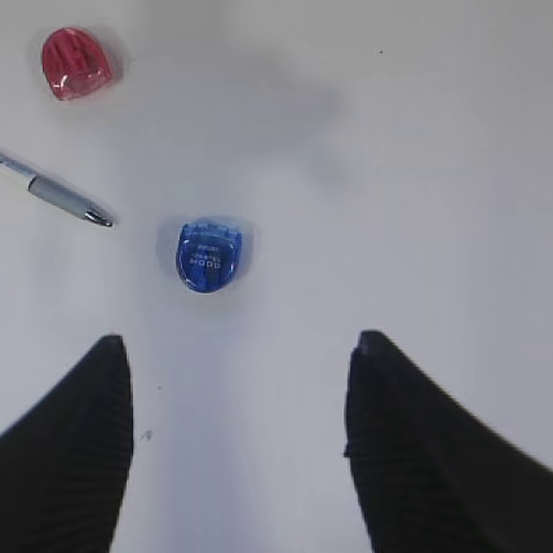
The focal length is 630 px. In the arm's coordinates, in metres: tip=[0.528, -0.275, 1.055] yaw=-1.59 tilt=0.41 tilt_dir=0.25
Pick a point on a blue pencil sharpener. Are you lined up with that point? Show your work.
Blue pencil sharpener: pixel (211, 255)
Spot straight below the gripper: (277, 247)
Gap right in the image ≈ -0.039 m
Gap up in the image ≈ -0.004 m
Image right, in the arm's axes = (cos(yaw), sin(yaw)) = (cos(-1.59), sin(-1.59)) = (-0.019, -1.000)
Image up, in the arm's axes = (-sin(yaw), cos(yaw)) = (1.000, -0.019)
Move = gap right · image right + gap up · image up = -0.039 · (-0.019, -1.000) + (-0.004) · (1.000, -0.019) = (-0.003, 0.039) m
Target = tip + move = (0.528, -0.275) + (-0.003, 0.039) = (0.525, -0.236) m
Length of the move = √((-0.003)² + 0.039²) = 0.039 m
Lined up (within 0.02 m)? 0.039 ≥ 0.02, so no
